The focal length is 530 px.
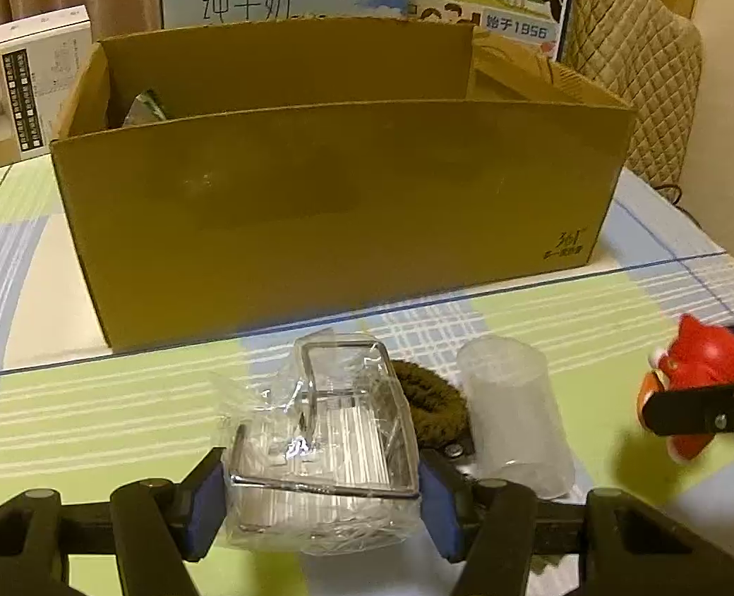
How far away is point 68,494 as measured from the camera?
0.665 feet

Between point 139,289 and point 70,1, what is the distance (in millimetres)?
1322

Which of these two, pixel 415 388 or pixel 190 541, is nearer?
pixel 190 541

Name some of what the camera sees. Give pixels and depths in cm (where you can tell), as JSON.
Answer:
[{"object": "frosted plastic cup", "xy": [516, 421], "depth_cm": 22.6}, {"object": "brown braided ring", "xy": [435, 396]}, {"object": "white box", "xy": [1, 89], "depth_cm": 39.1}, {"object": "metal wire rack", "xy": [325, 449]}, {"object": "open cardboard box", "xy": [339, 216], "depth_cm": 27.0}, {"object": "padded chair", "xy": [636, 75], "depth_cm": 76.3}]

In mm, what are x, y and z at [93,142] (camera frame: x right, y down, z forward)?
(-115, -68, 196)

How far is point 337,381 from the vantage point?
0.167 metres

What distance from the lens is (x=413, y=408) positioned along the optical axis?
0.219 metres

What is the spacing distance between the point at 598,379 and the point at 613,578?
25.2 centimetres

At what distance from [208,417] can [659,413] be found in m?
0.208

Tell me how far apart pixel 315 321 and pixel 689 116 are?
952 mm

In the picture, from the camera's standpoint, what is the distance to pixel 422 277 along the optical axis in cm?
32.3

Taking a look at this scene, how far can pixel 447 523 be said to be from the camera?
106 mm

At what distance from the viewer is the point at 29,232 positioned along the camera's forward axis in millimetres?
355

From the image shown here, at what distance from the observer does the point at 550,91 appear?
368 mm

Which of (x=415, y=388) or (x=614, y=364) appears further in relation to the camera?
(x=614, y=364)

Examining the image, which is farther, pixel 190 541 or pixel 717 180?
pixel 717 180

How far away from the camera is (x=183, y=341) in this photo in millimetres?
286

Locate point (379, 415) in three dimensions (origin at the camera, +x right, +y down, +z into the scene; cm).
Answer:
(0.4, 3.5, 15.6)
